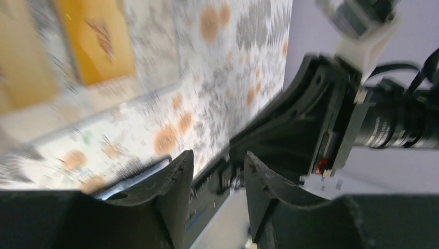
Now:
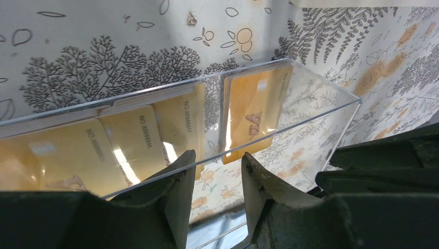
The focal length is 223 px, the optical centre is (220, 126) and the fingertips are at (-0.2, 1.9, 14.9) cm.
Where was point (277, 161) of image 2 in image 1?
[157, 107]
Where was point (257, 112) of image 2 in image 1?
[97, 17]
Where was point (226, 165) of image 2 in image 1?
[92, 100]
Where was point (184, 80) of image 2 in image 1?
out of view
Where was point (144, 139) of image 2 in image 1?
out of view
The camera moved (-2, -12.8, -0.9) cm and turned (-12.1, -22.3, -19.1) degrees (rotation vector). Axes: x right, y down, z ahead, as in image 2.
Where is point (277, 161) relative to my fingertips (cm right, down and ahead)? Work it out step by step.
Same point in image 1: (157, 107)
Lens distortion: small
Corrected for the turn = (157, 107) rotated by (12.1, 22.3, 19.1) degrees = (261, 54)
Parallax in y = 54 - 161 = -107 px
Pixels from centre = 54 - 126 = -72 px
Depth = (focal length * move down - pixels from centre * move ahead) / parallax = (223 * (-12.8) - (-72) * (-0.9)) / (-107) = (-2854.4 - 64.8) / (-107) = -2919.2 / (-107) = 27.3 cm
Right of the camera = (x - centre x) * depth / focal length = (277 - 220) * 27.3 / 223 = 7.0 cm
Down from the camera = (y - centre y) * depth / focal length = (161 - 126) * 27.3 / 223 = 4.3 cm
From the fingertips = (right, down, depth) - fingertips = (7.0, 4.3, 27.3) - (-0.2, 1.9, 14.9) = (7.2, 2.4, 12.4) cm
If I closed now, would that point be between the fingertips? no
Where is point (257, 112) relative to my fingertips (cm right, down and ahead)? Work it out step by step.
Same point in image 1: (97, 17)
Lens distortion: small
Corrected for the turn = (97, 17) rotated by (12.1, 22.3, 19.1) degrees = (233, -56)
Parallax in y = -56 - 112 = -168 px
Pixels from centre = -56 - 126 = -182 px
Depth = (focal length * move down - pixels from centre * move ahead) / parallax = (223 * (-12.8) - (-182) * (-0.9)) / (-168) = (-2854.4 - 163.8) / (-168) = -3018.2 / (-168) = 18.0 cm
Right of the camera = (x - centre x) * depth / focal length = (257 - 220) * 18.0 / 223 = 3.0 cm
Down from the camera = (y - centre y) * depth / focal length = (112 - 126) * 18.0 / 223 = -1.1 cm
From the fingertips = (right, down, depth) - fingertips = (3.0, -1.1, 18.0) - (-0.2, 1.9, 14.9) = (3.2, -3.0, 3.1) cm
If I closed now, would that point be between the fingertips? no
